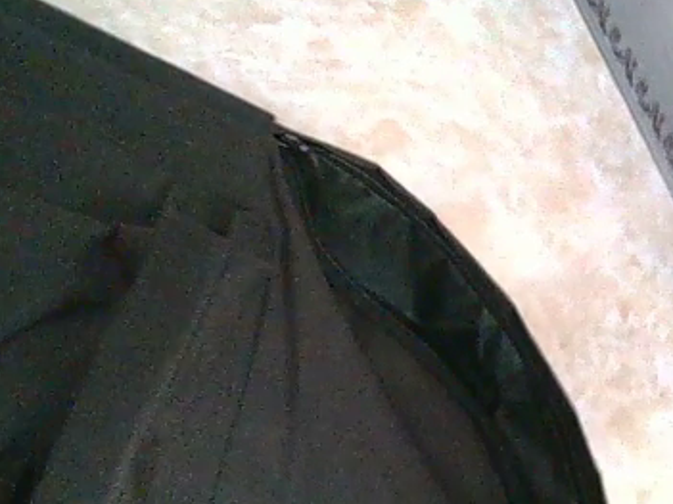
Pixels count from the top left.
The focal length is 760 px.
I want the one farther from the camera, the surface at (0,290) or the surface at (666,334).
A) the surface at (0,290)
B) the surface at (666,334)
B) the surface at (666,334)

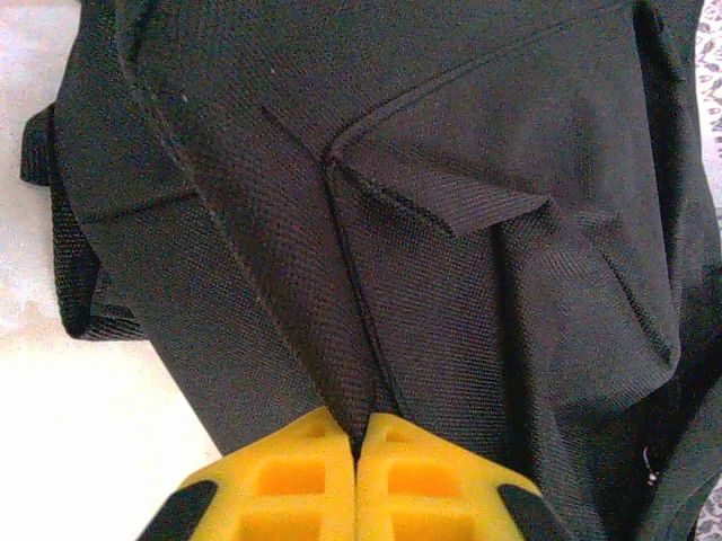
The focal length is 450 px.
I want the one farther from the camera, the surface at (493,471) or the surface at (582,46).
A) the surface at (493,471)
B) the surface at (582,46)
B) the surface at (582,46)

